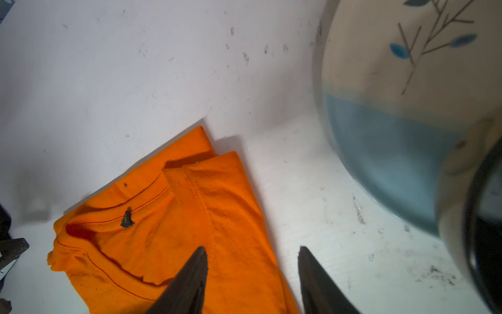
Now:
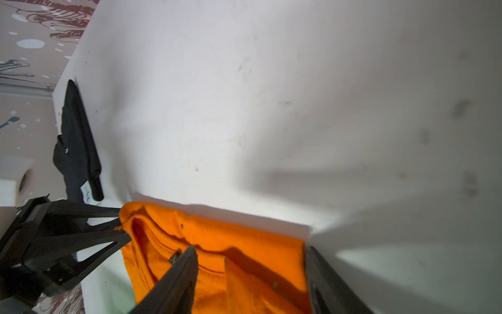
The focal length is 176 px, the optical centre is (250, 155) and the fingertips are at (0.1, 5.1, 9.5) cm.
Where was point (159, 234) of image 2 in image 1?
[105, 215]
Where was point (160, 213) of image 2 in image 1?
[102, 194]
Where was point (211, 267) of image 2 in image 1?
[156, 192]
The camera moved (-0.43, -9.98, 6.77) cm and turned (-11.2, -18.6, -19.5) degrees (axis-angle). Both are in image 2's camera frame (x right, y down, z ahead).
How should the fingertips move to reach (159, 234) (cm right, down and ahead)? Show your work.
In image 1: (105, 215)
Lens distortion: small
Corrected for the turn = (105, 215) rotated by (11.2, 18.6, 19.5) degrees = (180, 139)
Disparity in y = 139 - 234 = -95 px
Pixels from centre = 139 - 155 = -16 px
Depth = (focal length * move down - pixels from centre * move ahead) / disparity = (176 * (-9.98) - (-16) * 6.77) / (-95) = (-1756.48 - (-108.32)) / (-95) = -1648.16 / (-95) = 17.3 cm
Right of the camera ≈ -8.9 cm
Down from the camera ≈ 7.3 cm
From the fingertips = (right, down, depth) - fingertips = (-8.9, 7.3, 17.3) - (0.1, 5.1, 9.5) = (-9.0, 2.2, 7.8) cm
Would the fingertips close on that exact spot? no
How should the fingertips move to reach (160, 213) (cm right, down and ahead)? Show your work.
In image 1: (102, 194)
Lens distortion: small
Corrected for the turn = (102, 194) rotated by (11.2, 18.6, 19.5) degrees = (182, 122)
Disparity in y = 122 - 213 = -91 px
Pixels from centre = 122 - 155 = -33 px
Depth = (focal length * move down - pixels from centre * move ahead) / disparity = (176 * (-9.98) - (-33) * 6.77) / (-91) = (-1756.48 - (-223.41)) / (-91) = -1533.07 / (-91) = 16.8 cm
Right of the camera ≈ -8.5 cm
Down from the camera ≈ 5.2 cm
From the fingertips = (right, down, depth) - fingertips = (-8.5, 5.2, 16.8) - (0.1, 5.1, 9.5) = (-8.6, 0.1, 7.3) cm
Would the fingertips close on that exact spot? no
